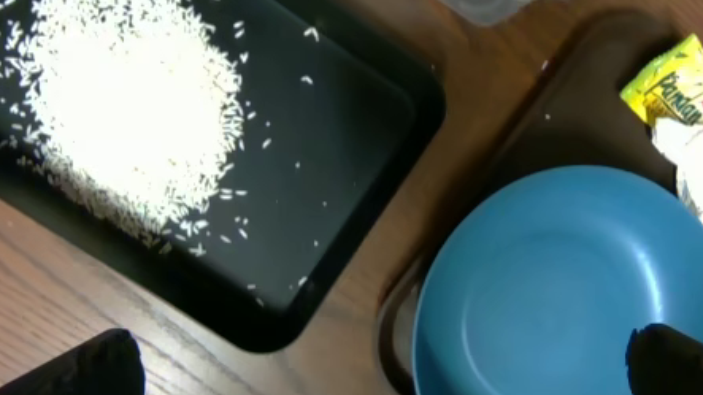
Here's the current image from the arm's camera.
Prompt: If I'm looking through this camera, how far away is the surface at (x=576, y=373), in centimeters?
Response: 33.6 cm.

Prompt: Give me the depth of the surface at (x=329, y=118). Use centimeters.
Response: 32.3 cm.

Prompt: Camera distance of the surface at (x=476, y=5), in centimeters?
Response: 30.6 cm.

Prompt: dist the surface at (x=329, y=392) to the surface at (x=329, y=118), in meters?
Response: 0.171 m.

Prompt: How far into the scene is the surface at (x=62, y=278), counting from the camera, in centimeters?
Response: 31.2 cm.

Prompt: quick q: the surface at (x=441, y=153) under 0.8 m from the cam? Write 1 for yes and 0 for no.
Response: 1

